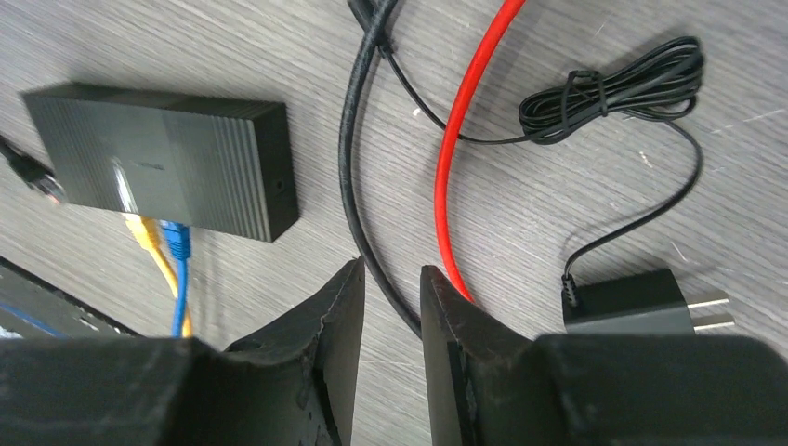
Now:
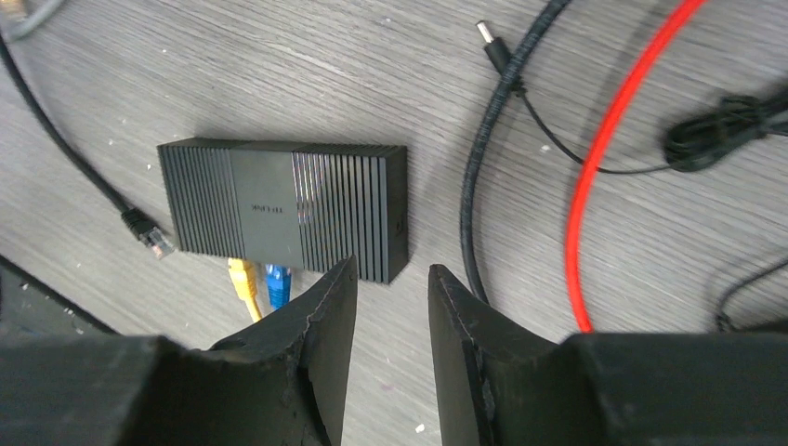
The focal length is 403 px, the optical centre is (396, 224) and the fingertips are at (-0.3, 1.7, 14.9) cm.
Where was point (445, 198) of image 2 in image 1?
[326, 157]
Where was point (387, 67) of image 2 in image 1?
[256, 16]
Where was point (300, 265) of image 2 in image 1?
[189, 221]
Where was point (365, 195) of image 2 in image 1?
[238, 158]
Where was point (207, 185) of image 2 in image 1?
[85, 139]
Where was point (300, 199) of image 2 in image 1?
[178, 158]
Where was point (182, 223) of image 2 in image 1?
[66, 176]
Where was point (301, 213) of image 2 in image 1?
[181, 171]
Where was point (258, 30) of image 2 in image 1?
out of view
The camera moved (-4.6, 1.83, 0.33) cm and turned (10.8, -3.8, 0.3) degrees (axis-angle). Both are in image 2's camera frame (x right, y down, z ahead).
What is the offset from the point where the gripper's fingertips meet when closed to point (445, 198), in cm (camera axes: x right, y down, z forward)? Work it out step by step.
In image 1: (326, 157)
Lens distortion: small
Corrected for the turn = (326, 157) rotated by (-10.8, 3.8, -0.3) degrees = (354, 234)
Shift in x = 354 - 445 = -91 px
Pixels from centre = 354 - 396 = -42 px
Depth = (focal length · move right - pixels from centre · move ahead) / shift = (403 · (-4.6) - (-42) · 0.33) / (-91) = (-1853.8 - (-13.86)) / (-91) = -1839.94 / (-91) = 20.2 cm
Right of the camera = (x - centre x) · depth / focal length = (445 - 396) · 20.2 / 403 = 2.5 cm
Down from the camera = (y - centre y) · depth / focal length = (198 - 224) · 20.2 / 403 = -1.3 cm
Offset = (right, down, depth) - fingertips = (2.5, -1.3, 20.2) - (-0.3, 1.7, 14.9) = (2.8, -3.0, 5.3) cm
Is that point where the fingertips would close? no
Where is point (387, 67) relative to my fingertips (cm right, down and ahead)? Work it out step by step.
In image 1: (256, 16)
Lens distortion: small
Corrected for the turn = (256, 16) rotated by (-10.8, 3.8, -0.3) degrees = (293, 108)
Shift in x = 293 - 387 = -94 px
Pixels from centre = 293 - 396 = -103 px
Depth = (focal length · move right - pixels from centre · move ahead) / shift = (403 · (-4.6) - (-103) · 0.33) / (-94) = (-1853.8 - (-33.99)) / (-94) = -1819.81 / (-94) = 19.4 cm
Right of the camera = (x - centre x) · depth / focal length = (387 - 396) · 19.4 / 403 = -0.4 cm
Down from the camera = (y - centre y) · depth / focal length = (67 - 224) · 19.4 / 403 = -7.6 cm
Offset = (right, down, depth) - fingertips = (-0.4, -7.6, 19.4) - (-0.3, 1.7, 14.9) = (-0.1, -9.3, 4.5) cm
Is that point where the fingertips would close? no
